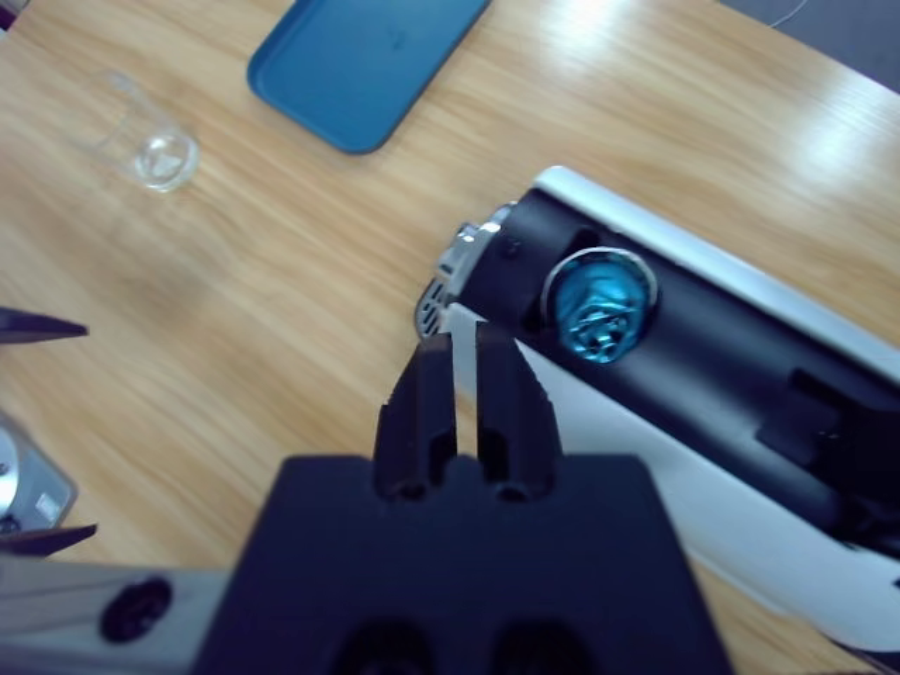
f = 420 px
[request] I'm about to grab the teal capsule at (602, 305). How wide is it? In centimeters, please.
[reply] 3.5 centimeters
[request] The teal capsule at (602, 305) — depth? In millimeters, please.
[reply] 128 millimeters
